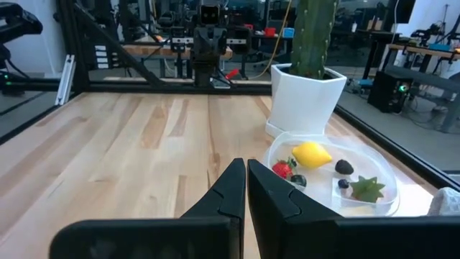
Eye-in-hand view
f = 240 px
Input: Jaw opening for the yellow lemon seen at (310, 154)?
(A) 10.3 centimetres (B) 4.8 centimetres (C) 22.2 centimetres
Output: B
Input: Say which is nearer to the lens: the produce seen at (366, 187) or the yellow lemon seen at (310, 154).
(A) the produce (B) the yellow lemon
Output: A
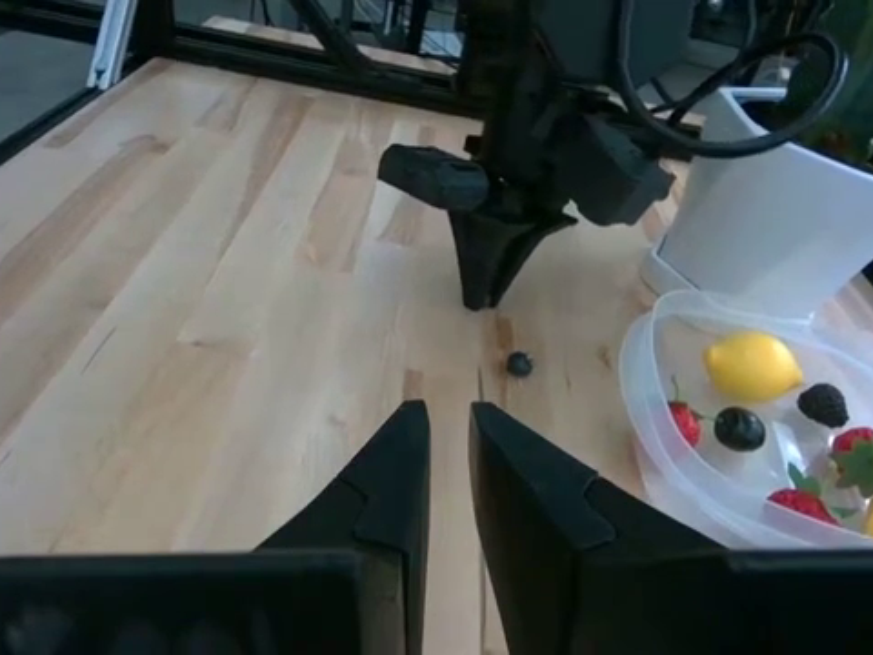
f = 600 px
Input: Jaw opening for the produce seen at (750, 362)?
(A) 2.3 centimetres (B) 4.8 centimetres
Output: B
